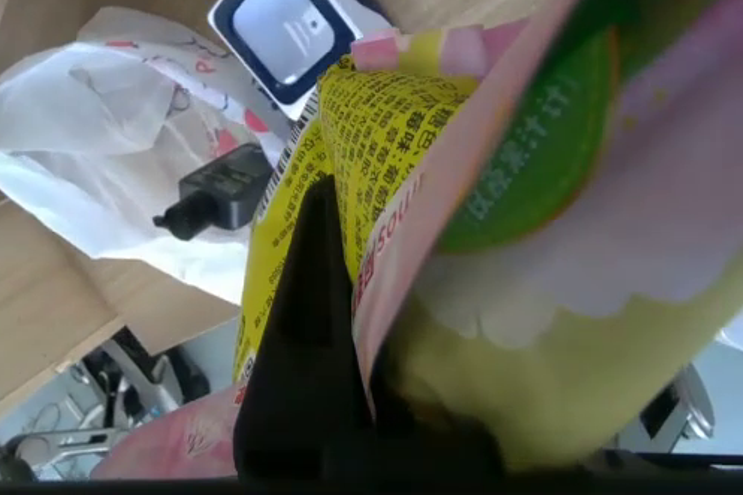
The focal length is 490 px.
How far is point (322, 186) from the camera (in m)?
0.109
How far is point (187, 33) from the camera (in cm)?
45.6
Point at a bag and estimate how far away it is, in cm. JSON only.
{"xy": [127, 105], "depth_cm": 51.4}
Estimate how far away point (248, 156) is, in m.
0.459
